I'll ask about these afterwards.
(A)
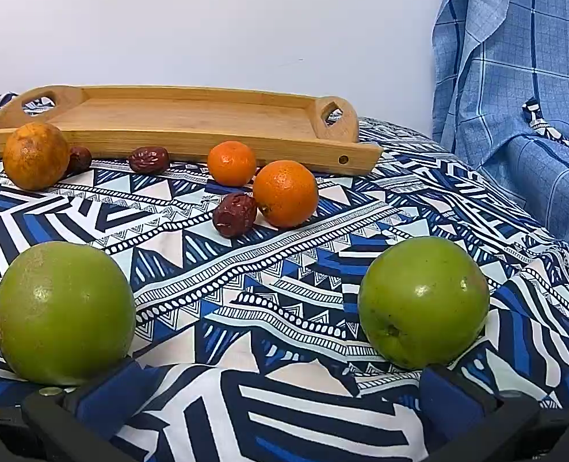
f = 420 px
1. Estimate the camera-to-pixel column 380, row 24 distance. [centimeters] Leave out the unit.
68.6
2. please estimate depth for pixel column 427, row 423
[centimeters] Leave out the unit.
13.0
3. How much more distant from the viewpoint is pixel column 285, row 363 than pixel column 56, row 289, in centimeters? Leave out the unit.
3.8
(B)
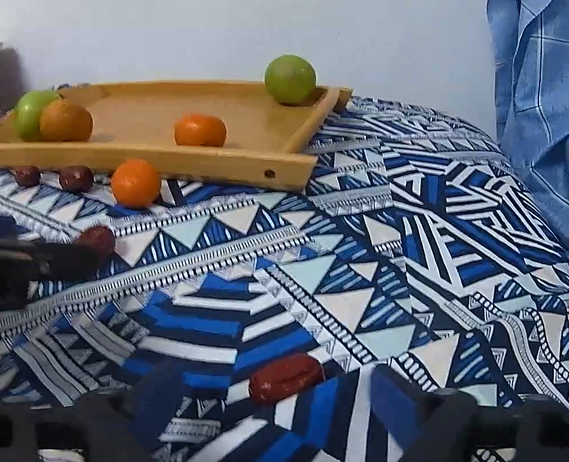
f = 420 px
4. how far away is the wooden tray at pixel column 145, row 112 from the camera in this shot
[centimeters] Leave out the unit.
46.4
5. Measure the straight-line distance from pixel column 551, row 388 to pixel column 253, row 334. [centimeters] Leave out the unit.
15.4
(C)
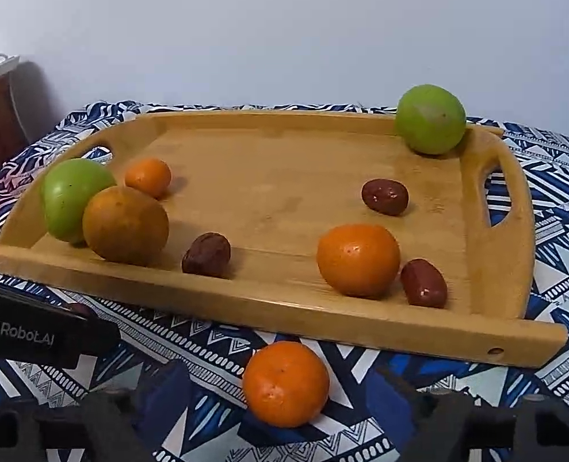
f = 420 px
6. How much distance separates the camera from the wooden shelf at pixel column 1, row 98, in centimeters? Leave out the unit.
58.6
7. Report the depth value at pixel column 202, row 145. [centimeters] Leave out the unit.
39.5
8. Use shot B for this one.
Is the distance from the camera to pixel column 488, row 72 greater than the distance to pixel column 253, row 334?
yes
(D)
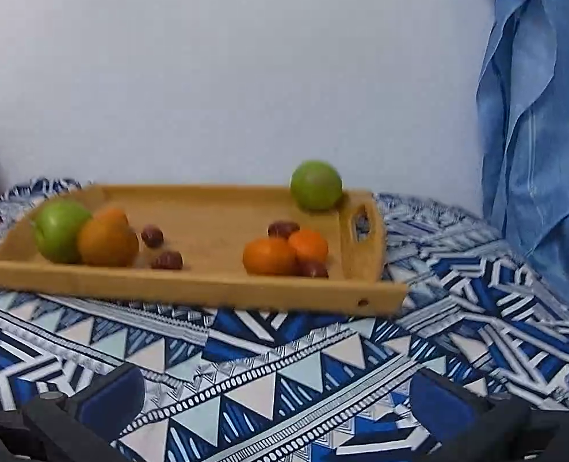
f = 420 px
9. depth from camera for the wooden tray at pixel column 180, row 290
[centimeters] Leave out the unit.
30.6
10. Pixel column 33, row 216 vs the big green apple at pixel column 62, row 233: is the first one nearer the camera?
no
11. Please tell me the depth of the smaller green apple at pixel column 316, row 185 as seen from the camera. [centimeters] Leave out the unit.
47.2
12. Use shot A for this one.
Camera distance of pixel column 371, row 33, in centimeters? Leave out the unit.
69.4
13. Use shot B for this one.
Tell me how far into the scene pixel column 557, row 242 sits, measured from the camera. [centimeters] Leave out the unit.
30.9
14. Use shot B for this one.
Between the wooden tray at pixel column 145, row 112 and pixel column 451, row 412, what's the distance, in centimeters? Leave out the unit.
46.5
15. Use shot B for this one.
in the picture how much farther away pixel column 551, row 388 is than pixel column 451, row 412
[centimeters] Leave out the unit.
9.5
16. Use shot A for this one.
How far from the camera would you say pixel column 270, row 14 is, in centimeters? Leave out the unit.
66.7
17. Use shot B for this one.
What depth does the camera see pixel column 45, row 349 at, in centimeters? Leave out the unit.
18.4
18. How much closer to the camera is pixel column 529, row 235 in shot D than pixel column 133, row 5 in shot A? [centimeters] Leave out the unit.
9.0
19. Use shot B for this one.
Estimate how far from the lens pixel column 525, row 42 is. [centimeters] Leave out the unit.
46.7
